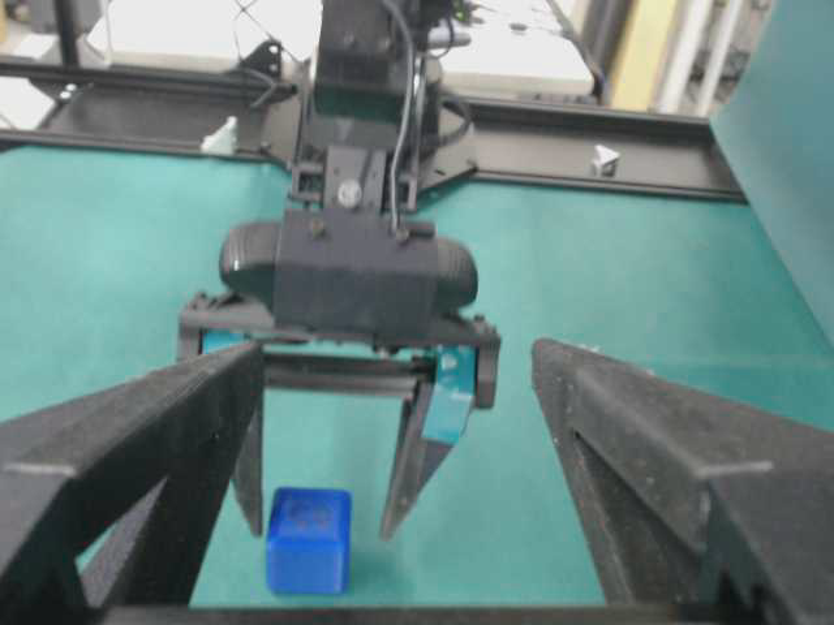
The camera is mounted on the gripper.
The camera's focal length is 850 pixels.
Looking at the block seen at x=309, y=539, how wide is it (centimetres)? Edge to edge, the block seen at x=309, y=539 spans 3.7cm.
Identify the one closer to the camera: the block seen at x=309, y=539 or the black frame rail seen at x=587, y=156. From the camera's viewpoint, the closer of the block seen at x=309, y=539 and the black frame rail seen at x=587, y=156 is the block.
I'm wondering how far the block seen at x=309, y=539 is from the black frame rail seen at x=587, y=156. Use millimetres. The black frame rail seen at x=587, y=156 and the block seen at x=309, y=539 sit about 552mm from each other.
